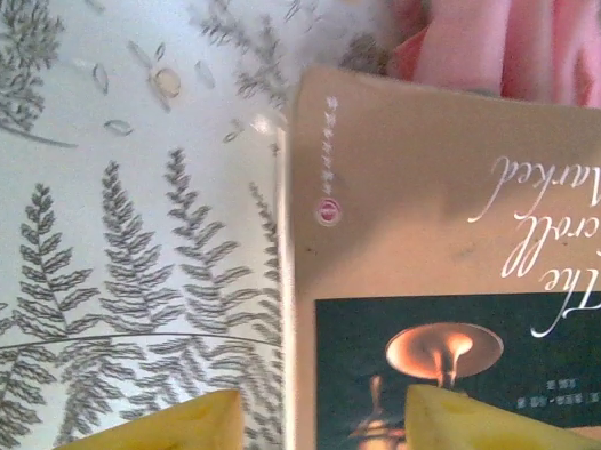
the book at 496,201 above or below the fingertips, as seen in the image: above
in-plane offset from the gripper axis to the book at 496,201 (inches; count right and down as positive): (2, -1)
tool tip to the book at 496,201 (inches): 3
